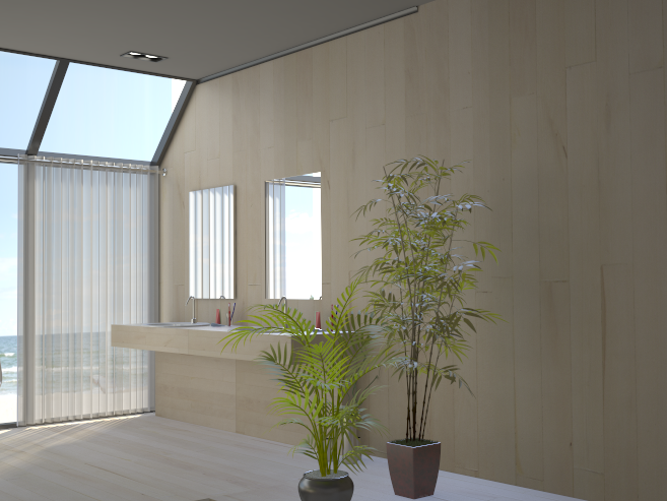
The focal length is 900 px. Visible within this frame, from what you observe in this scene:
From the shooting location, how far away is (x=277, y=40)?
6.16m

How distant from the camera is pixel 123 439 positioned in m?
6.39

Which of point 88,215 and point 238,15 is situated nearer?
point 238,15

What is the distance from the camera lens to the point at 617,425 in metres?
4.31

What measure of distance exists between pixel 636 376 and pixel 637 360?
0.08 m

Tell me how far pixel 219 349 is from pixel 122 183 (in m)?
2.10

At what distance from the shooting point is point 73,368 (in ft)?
23.5

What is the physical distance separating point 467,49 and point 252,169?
2.20 meters

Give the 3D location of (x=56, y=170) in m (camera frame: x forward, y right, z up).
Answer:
(7.16, -2.19, 0.63)

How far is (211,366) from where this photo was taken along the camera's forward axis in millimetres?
6874

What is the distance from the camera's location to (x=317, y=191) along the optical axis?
6142 millimetres

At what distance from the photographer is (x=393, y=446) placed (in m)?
4.59

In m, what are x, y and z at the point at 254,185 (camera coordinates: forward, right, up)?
(6.71, -0.59, 0.48)

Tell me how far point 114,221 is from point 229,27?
90.1 inches

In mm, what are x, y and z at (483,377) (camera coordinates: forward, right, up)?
(4968, 834, -704)

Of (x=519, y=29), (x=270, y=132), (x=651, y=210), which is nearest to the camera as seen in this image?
(x=651, y=210)

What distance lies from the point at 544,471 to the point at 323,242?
2.20 meters

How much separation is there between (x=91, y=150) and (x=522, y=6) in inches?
541

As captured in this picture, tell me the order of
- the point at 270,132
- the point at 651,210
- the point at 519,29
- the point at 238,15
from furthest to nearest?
the point at 270,132 → the point at 238,15 → the point at 519,29 → the point at 651,210

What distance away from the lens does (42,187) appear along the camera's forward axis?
7.05 meters

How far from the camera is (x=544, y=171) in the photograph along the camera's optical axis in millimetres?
4674

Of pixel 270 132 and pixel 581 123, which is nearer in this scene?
pixel 581 123

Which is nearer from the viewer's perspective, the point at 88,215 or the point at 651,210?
the point at 651,210
